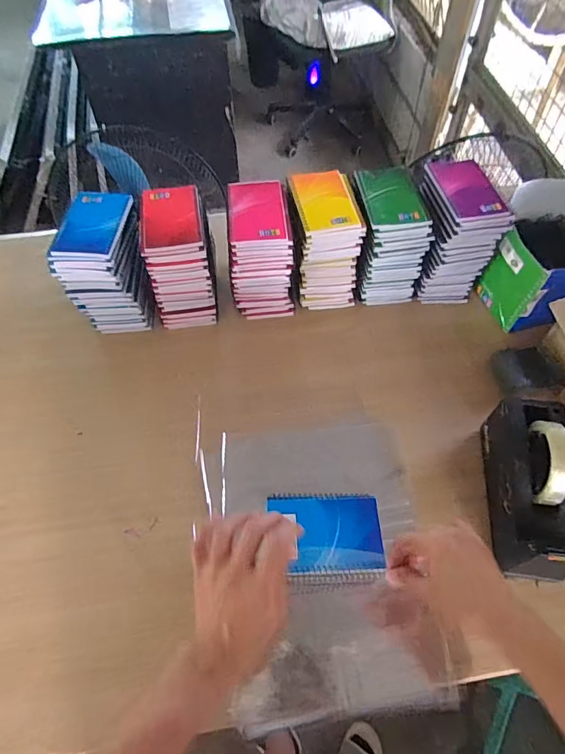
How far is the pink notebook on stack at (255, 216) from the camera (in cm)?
65.3
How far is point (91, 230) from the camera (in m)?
0.643
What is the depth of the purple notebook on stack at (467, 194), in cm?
66.3
